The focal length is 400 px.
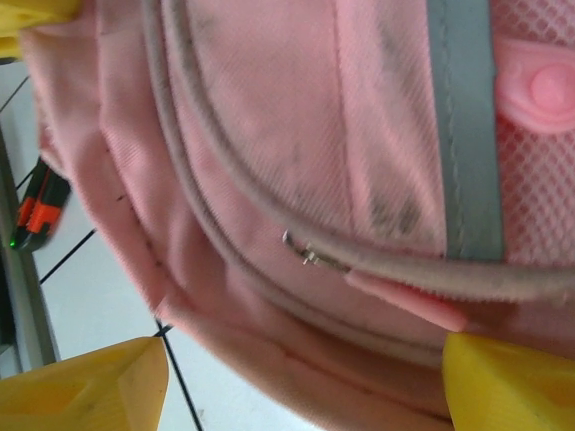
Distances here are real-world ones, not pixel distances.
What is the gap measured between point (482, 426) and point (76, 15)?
0.156 metres

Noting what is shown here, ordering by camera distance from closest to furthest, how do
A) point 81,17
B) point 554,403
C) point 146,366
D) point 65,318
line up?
point 554,403 → point 146,366 → point 81,17 → point 65,318

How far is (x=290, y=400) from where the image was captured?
9.8 centimetres

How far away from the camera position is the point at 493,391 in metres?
0.069

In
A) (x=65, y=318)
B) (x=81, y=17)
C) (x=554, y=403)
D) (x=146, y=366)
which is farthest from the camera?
(x=65, y=318)

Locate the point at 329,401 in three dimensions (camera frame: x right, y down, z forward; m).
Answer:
(0.010, 0.046, 0.097)

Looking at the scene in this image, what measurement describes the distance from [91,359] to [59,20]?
10.5 cm

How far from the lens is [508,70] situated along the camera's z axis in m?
0.069

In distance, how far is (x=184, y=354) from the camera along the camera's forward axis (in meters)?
0.241

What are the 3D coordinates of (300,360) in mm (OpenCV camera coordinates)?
(3, 38, 103)

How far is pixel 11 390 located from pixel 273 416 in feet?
0.535

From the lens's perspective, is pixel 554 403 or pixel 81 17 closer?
pixel 554 403

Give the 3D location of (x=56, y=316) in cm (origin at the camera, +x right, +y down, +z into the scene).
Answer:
(-17.8, 7.8, 30.6)

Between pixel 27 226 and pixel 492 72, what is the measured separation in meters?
0.345

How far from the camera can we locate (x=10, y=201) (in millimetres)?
365

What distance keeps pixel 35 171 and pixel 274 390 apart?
12.23 inches

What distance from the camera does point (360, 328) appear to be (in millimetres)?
98

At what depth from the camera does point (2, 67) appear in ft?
1.354

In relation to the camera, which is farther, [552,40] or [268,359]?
[268,359]

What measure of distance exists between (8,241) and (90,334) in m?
0.142

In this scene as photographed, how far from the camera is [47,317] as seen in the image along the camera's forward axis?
31.1 cm

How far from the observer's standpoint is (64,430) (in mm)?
58
